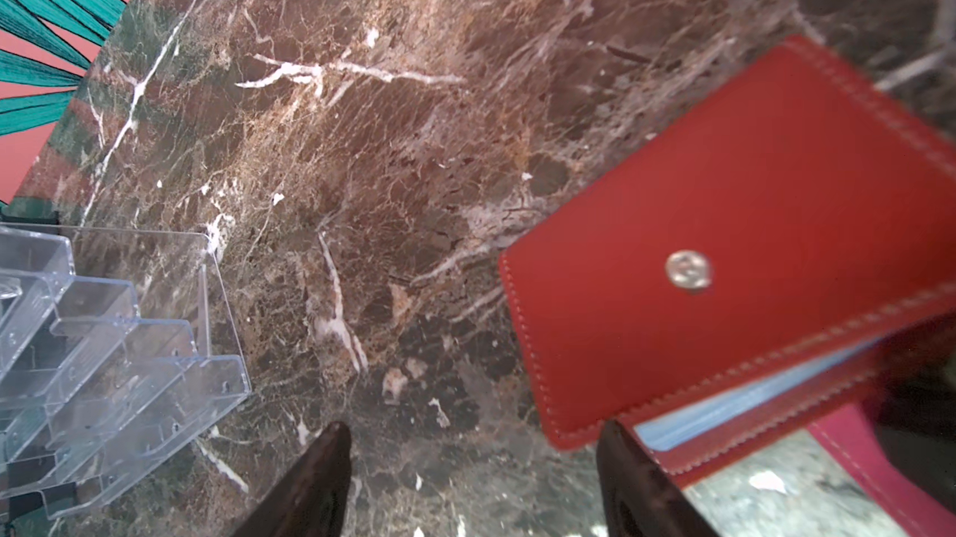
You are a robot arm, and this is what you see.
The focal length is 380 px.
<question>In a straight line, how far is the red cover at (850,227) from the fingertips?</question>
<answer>96 millimetres</answer>
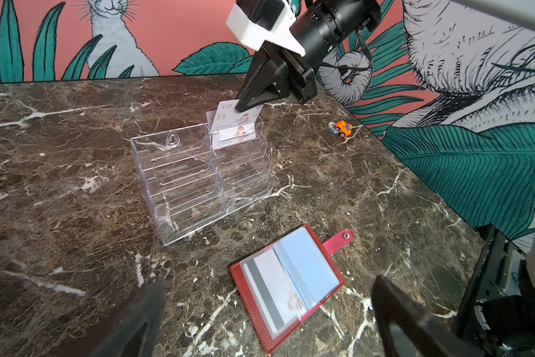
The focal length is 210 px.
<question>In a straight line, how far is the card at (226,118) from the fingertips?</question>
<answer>256 millimetres</answer>
